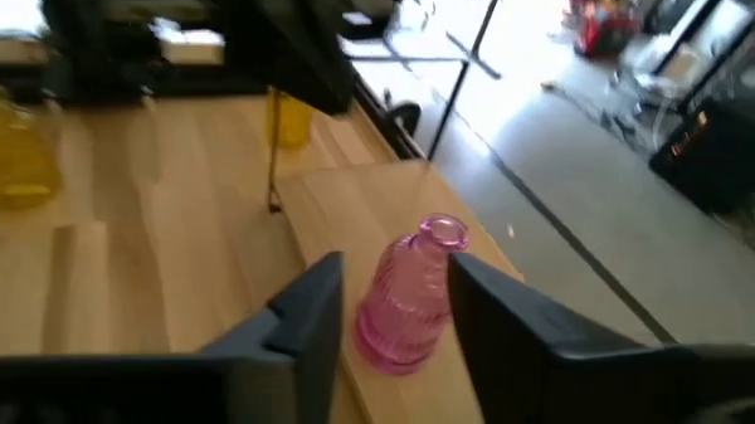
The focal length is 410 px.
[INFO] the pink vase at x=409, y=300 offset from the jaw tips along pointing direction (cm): 13
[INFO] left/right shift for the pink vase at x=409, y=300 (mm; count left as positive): -21
